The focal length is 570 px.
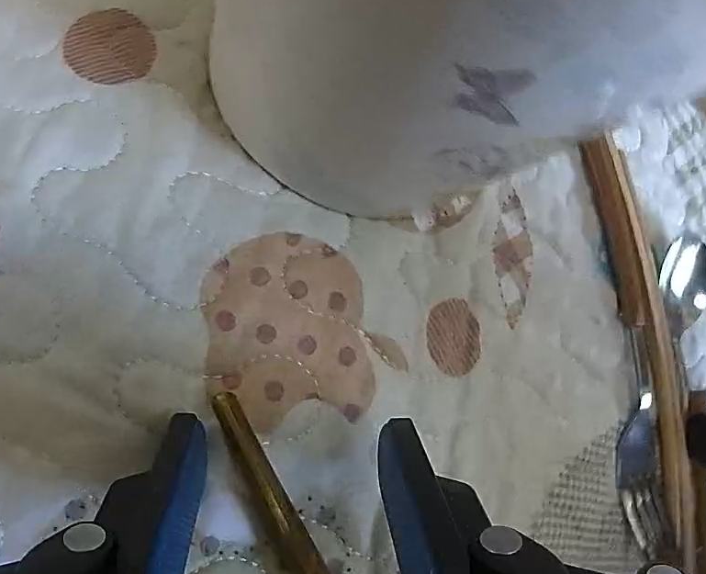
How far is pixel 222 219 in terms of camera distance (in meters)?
0.138

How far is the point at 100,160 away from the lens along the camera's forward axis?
0.418ft

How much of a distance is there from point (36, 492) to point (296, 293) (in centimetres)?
7.8

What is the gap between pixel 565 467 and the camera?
0.166m

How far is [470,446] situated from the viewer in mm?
152

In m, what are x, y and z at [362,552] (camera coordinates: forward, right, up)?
(0.130, 0.003, -0.066)

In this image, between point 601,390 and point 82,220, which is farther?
point 601,390

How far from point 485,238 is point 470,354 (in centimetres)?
3.8

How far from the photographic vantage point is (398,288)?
154mm

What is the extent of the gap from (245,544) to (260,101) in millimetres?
102

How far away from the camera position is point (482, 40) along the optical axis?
7.7 cm

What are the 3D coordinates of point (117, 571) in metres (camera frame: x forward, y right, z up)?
(0.070, -0.033, -0.041)

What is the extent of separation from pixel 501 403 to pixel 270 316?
73mm

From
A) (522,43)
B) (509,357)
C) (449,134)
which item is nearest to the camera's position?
(522,43)

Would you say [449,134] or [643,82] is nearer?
[643,82]

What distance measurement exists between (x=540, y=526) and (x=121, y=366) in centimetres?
12.8

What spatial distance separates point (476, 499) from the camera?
9.4 centimetres

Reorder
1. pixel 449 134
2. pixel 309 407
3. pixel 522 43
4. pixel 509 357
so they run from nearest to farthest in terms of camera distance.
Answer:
1. pixel 522 43
2. pixel 449 134
3. pixel 309 407
4. pixel 509 357

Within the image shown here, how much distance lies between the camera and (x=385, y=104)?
101mm

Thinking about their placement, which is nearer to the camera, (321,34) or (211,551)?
(321,34)

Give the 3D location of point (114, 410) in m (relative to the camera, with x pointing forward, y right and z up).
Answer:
(0.115, -0.052, -0.027)

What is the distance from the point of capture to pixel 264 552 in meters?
0.120

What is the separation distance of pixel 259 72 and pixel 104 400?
0.080 metres
